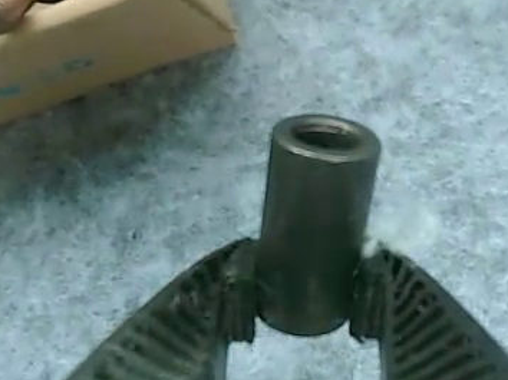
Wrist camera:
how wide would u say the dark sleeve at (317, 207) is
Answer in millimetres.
18 millimeters.
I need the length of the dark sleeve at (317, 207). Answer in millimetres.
39 millimeters.
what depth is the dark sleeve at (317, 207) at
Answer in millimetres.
104 millimeters.
